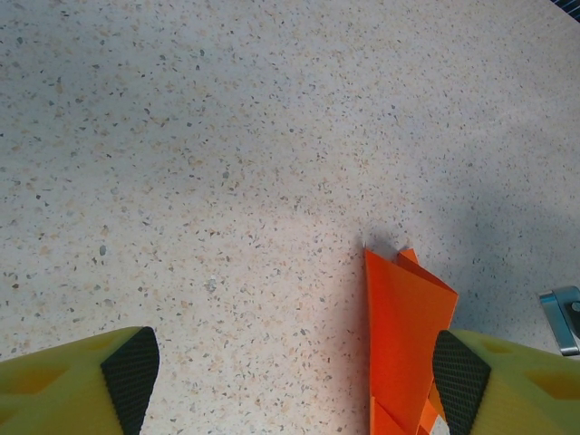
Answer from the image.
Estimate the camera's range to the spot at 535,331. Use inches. 14.5 in
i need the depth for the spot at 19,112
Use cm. 18.2 cm
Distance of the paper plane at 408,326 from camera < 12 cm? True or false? false
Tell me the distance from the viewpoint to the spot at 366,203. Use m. 0.284 m
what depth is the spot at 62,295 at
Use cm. 18.0 cm
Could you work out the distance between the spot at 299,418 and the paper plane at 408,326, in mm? 94 mm
